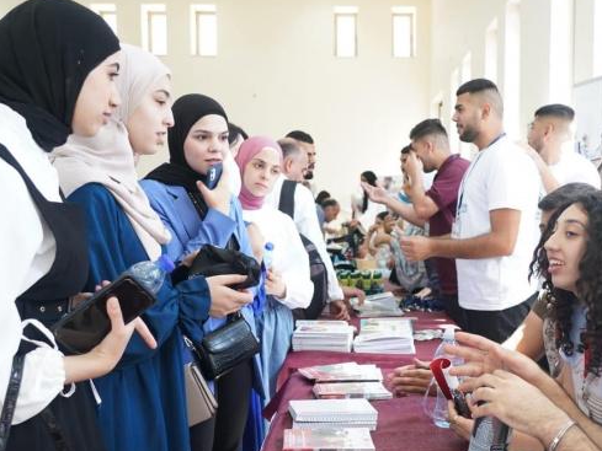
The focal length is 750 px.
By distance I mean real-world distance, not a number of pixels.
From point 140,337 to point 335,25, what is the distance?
13.5 metres

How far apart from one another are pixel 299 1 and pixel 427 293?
1110cm

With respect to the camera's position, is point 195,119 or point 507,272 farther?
point 507,272

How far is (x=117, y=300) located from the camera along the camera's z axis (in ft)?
4.14

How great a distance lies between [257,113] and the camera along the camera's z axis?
47.3ft

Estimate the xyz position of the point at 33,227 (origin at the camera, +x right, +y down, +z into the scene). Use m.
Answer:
(-0.39, 0.01, 1.16)

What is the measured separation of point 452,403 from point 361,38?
13304mm

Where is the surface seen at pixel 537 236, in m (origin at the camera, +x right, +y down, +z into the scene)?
(1.12, 0.05, 3.49)

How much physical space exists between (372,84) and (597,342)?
513 inches

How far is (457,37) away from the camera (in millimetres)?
10283

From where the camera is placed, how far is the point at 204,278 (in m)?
1.88

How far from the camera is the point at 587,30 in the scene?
4.28 metres

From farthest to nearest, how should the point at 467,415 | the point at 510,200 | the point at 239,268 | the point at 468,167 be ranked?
the point at 468,167, the point at 510,200, the point at 239,268, the point at 467,415

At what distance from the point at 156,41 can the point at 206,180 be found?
12.9 metres

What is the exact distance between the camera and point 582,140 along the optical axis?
4.00 meters

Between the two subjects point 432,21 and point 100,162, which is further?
point 432,21

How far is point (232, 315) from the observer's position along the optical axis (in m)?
2.33

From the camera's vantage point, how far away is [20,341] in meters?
1.16

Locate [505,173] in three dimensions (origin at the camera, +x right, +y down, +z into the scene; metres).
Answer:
(0.86, -0.22, 3.12)

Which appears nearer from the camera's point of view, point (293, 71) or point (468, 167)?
point (468, 167)

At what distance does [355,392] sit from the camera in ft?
6.67

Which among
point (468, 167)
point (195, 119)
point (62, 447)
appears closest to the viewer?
point (62, 447)

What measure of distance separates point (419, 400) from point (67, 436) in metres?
1.05
